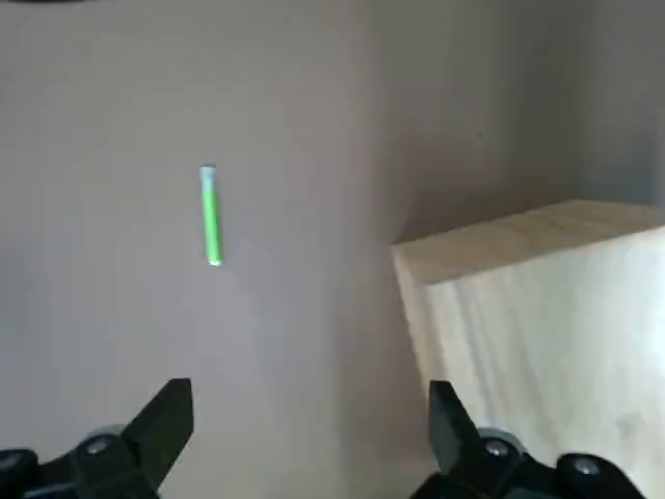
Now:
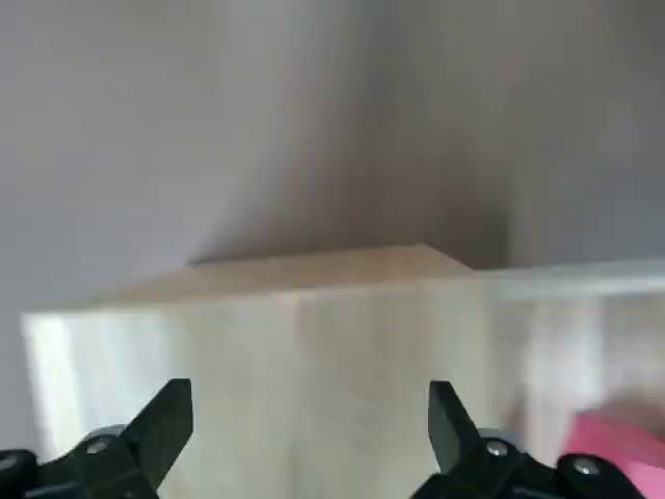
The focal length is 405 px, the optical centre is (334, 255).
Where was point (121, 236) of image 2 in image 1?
[332, 226]
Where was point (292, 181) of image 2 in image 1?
[463, 165]
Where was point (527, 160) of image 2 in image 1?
[636, 127]
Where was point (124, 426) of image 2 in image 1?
on the gripper
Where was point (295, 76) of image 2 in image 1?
[460, 84]
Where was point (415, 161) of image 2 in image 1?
[554, 139]
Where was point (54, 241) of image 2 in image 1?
[278, 238]
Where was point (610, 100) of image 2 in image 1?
out of view
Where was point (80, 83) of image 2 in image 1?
[287, 109]
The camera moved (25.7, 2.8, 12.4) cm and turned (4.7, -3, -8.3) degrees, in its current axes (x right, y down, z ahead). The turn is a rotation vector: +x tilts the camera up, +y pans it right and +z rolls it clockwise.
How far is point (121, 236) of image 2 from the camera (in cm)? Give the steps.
Same point in image 1: (332, 226)
Lens distortion: small
Corrected for the turn = (332, 226) rotated by (-4.7, 3, 8.3) degrees = (355, 261)
Parallax in x = 355 - 121 = 234 px
Pixels from centre = 355 - 334 = 21 px
Depth = (focal length · move right - pixels from centre · move ahead) / parallax = (405 · 25.7 - 21 · 12.4) / 234 = (10408.5 - 260.4) / 234 = 10148.1 / 234 = 43.4 cm
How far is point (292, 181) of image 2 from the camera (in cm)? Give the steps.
Same point in image 1: (463, 165)
Lens distortion: small
Corrected for the turn = (463, 165) rotated by (-4.7, 3, 8.3) degrees = (494, 219)
Parallax in x = 494 - 292 = 202 px
Pixels from centre = 494 - 334 = 160 px
Depth = (focal length · move right - pixels from centre · move ahead) / parallax = (405 · 25.7 - 160 · 12.4) / 202 = (10408.5 - 1984) / 202 = 8424.5 / 202 = 41.7 cm
